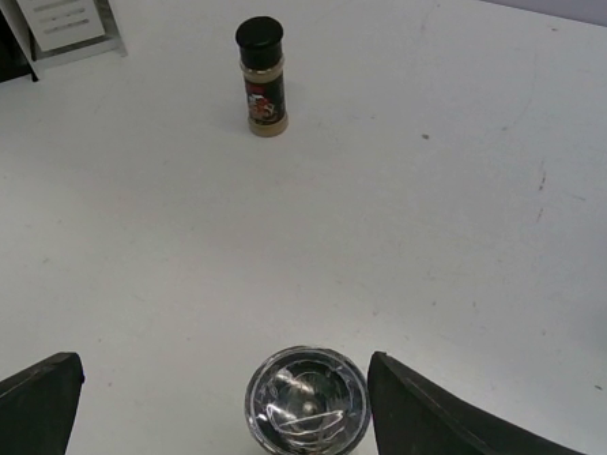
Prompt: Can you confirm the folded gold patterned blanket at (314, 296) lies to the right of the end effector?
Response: Folded gold patterned blanket not found

Prompt: Give a pixel on the shaker, and its distance along the optical axis in millimetres.
Response: (306, 425), 263 millimeters

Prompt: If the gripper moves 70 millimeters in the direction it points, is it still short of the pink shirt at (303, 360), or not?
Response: Not in this picture

